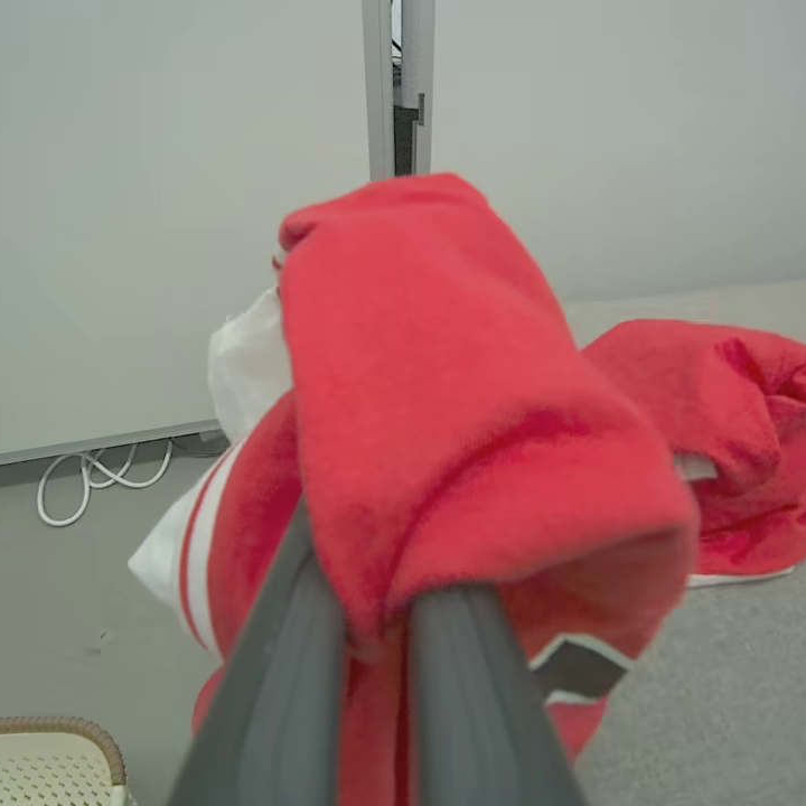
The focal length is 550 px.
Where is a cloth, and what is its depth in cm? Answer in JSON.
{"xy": [732, 387], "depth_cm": 23.6}
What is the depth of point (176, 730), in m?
0.554
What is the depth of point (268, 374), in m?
0.148
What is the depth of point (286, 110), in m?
0.604
